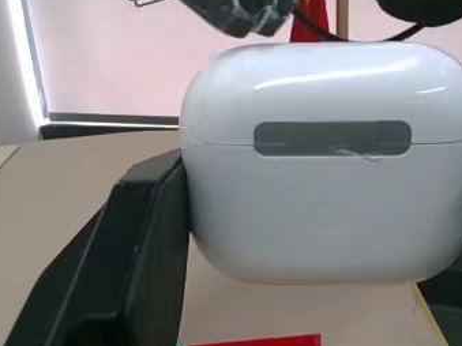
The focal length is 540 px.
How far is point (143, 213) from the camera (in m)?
0.077
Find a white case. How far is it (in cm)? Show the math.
Pixel: (333, 153)
Edges: (331, 44), (331, 281)
Size in the image = 281 − 44 = 237 px
Actual size ≈ 4.1 cm
Depth = focal length × actual size ÷ size in the image = 540 × 4.1 ÷ 237 = 9.3 cm
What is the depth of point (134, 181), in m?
0.086
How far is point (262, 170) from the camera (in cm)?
8.7
